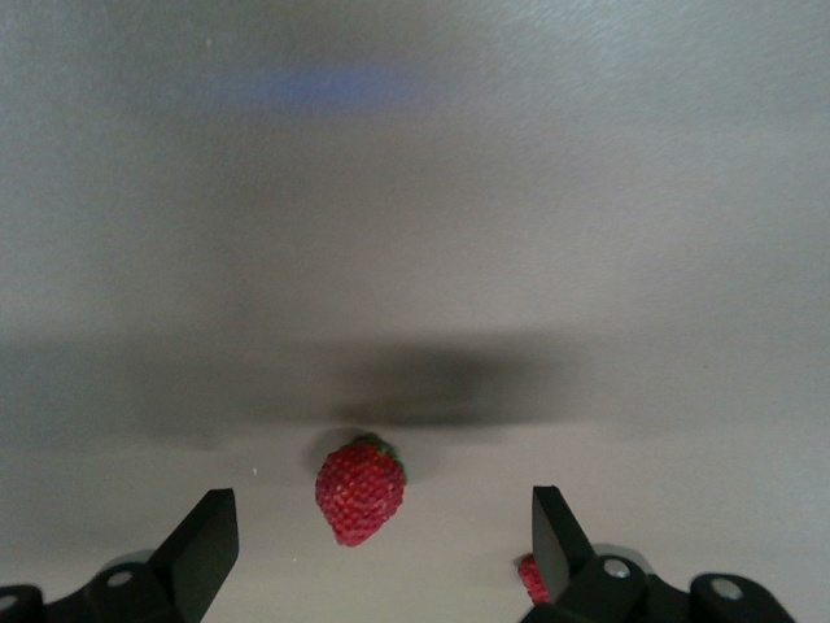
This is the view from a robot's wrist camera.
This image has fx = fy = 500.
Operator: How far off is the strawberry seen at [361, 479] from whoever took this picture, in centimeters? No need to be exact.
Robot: 17
